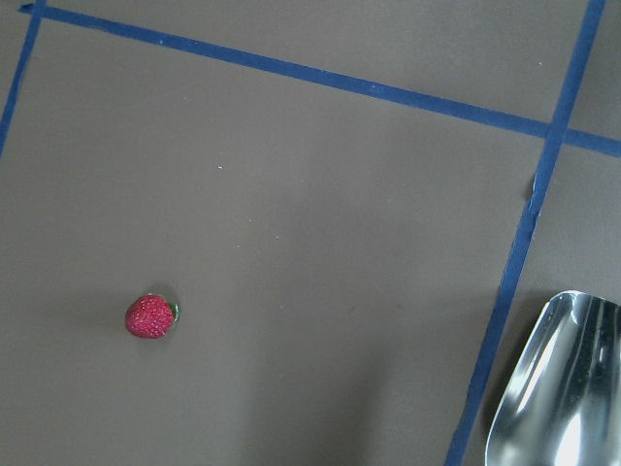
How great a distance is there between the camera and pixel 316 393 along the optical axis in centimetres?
31.1

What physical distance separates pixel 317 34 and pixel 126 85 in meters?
0.150

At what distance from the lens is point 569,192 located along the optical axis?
0.287 metres

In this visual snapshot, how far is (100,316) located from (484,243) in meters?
0.284

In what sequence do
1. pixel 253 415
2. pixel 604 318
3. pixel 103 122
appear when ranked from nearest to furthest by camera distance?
1. pixel 604 318
2. pixel 253 415
3. pixel 103 122

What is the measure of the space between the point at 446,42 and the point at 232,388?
283 millimetres

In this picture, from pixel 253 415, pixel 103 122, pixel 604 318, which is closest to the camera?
pixel 604 318

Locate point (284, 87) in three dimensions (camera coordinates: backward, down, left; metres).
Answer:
(-0.321, -0.103, 0.019)

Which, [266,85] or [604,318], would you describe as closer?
[604,318]

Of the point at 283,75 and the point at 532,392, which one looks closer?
the point at 532,392

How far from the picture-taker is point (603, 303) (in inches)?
10.78

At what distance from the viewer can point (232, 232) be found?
1.066 ft

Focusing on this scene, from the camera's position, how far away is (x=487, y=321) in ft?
0.961

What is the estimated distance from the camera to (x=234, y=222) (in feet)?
1.065

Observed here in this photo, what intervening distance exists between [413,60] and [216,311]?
223 millimetres

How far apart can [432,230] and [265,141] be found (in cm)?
13.3

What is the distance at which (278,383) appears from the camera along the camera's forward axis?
31.6 centimetres

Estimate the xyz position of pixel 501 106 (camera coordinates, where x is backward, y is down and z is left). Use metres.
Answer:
(-0.295, -0.082, -0.125)

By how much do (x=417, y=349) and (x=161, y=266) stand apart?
193 mm

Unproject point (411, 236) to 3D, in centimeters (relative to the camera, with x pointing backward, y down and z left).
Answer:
(-30.3, 0.3, -6.8)

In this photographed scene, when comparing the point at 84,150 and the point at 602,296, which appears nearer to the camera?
the point at 602,296

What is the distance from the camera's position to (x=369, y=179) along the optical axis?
0.309 meters

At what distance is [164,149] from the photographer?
0.336 metres
